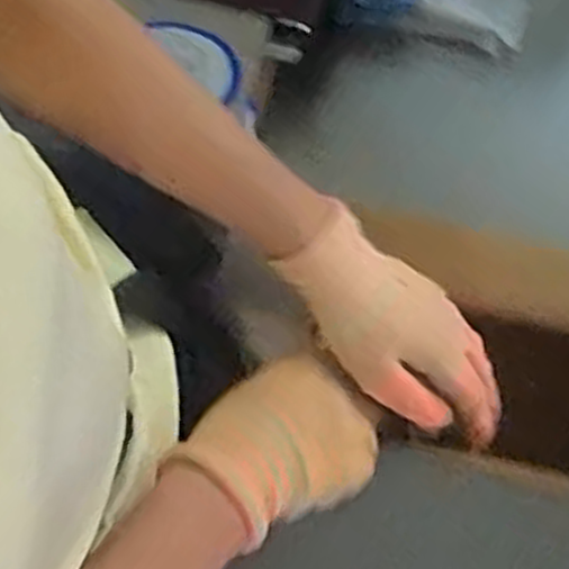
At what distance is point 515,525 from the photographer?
0.900m

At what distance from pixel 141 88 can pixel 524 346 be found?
0.277 m

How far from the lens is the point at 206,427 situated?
0.461 metres

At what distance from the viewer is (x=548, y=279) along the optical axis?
1.798 ft

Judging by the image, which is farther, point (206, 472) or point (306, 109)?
point (306, 109)

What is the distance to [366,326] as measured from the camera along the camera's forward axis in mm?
474

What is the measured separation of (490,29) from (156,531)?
0.451 metres

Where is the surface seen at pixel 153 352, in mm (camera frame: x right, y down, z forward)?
(-66, 34, 464)

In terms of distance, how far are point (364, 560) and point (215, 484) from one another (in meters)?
0.456

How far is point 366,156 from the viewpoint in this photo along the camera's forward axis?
0.788 meters

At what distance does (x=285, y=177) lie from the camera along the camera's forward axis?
0.465m

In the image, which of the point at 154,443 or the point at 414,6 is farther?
the point at 414,6

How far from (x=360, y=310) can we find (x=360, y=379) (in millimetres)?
39

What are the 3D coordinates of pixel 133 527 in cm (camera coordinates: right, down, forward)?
(-7.1, 11.4, 43.6)

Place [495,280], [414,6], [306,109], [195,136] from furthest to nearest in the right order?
[306,109], [414,6], [495,280], [195,136]

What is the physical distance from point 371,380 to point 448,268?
0.374 feet

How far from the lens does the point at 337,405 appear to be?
18.81 inches

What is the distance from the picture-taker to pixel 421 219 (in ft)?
1.853

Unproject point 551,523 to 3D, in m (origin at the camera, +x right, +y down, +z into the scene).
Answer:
(0.269, 0.239, 0.905)

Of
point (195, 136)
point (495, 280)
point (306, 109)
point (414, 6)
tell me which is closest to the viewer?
point (195, 136)

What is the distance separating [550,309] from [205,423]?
0.227 metres

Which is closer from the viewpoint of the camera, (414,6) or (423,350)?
(423,350)

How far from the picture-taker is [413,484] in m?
0.902
